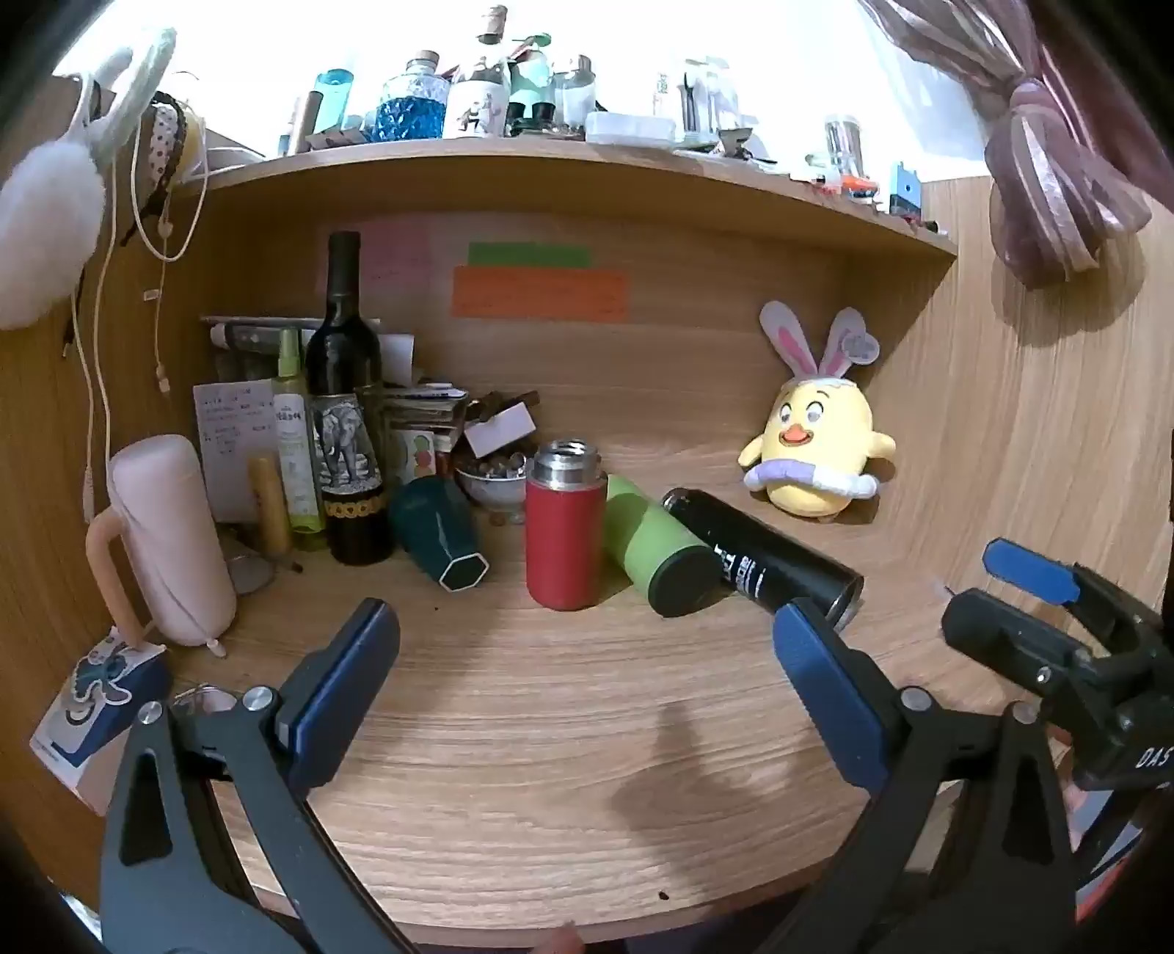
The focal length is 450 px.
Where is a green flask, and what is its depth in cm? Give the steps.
Location: (657, 547)
Edge pixels: (624, 573), (681, 523)
Apparent size = sqrt((681 - 624)**2 + (573 - 523)**2) = 76 px
Real size ~ 6.2 cm
Distance = focal length * real size / apparent size = 450 * 6.2 / 76 = 36.7 cm
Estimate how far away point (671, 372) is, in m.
0.569
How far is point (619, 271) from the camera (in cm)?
50.9
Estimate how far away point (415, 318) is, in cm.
49.3
